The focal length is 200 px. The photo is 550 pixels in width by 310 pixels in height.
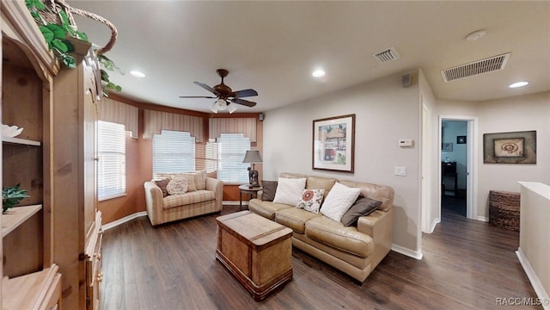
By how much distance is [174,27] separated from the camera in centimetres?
168

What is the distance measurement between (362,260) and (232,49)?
99.7 inches

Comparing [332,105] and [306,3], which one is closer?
[306,3]

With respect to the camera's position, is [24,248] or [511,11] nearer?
[24,248]

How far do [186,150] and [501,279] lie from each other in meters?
5.45

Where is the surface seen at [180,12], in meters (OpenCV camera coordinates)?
(-0.73, -1.10, 1.51)

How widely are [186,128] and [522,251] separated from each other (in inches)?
232

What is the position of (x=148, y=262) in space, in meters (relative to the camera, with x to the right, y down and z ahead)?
(-1.54, 1.30, 2.38)

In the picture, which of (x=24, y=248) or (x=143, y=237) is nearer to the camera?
(x=24, y=248)

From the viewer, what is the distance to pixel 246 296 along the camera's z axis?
184cm

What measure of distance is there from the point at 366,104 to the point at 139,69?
316 cm

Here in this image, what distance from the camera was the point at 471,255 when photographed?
254 cm

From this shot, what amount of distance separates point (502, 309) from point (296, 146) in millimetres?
3213

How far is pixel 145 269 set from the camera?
2.24 m

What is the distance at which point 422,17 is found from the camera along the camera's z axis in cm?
155

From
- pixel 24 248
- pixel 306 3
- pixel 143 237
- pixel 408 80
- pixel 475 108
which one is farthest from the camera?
pixel 475 108

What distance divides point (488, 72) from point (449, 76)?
410 millimetres

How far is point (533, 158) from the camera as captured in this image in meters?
3.34

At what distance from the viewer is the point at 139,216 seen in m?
3.99

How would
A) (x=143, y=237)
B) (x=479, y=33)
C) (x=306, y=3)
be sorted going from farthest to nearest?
1. (x=143, y=237)
2. (x=479, y=33)
3. (x=306, y=3)

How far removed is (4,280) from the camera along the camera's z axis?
0.84m

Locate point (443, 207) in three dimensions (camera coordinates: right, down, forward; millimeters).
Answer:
(4139, 1281, 4812)

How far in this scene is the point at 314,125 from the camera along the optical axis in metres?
3.72
